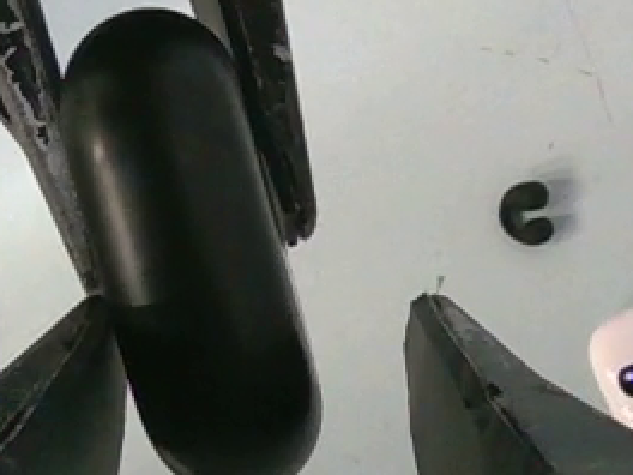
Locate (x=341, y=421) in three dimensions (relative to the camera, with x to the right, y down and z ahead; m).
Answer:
(0.010, 0.079, 0.449)

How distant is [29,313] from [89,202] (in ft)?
1.309

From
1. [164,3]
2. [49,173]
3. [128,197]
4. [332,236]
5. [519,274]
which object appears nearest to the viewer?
[128,197]

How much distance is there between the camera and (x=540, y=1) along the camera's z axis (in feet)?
1.511

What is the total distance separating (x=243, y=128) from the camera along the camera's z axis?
13.3 cm

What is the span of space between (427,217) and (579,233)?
0.065 m

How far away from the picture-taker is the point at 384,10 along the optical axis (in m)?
0.484

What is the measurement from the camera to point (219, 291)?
5.02 inches

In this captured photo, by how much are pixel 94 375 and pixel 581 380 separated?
1.091 feet

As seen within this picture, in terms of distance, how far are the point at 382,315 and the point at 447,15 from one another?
0.141 meters

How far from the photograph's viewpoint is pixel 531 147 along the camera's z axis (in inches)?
17.66

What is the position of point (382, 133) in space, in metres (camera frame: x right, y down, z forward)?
(0.029, -0.048, 0.471)

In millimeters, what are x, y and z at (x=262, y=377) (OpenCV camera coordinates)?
(-7, 17, 129)

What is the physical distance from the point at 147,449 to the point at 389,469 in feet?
0.374

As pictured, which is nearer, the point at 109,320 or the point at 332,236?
the point at 109,320

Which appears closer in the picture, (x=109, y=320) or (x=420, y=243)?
(x=109, y=320)

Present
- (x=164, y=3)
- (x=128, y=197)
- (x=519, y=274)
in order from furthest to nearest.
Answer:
(x=164, y=3) > (x=519, y=274) > (x=128, y=197)

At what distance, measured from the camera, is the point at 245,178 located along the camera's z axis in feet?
0.430

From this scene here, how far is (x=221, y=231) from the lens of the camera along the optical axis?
0.419 feet

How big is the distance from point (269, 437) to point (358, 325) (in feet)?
1.071

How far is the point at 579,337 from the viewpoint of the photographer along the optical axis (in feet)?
1.398

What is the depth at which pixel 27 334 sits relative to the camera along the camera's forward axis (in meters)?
0.507

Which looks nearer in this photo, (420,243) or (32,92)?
(32,92)
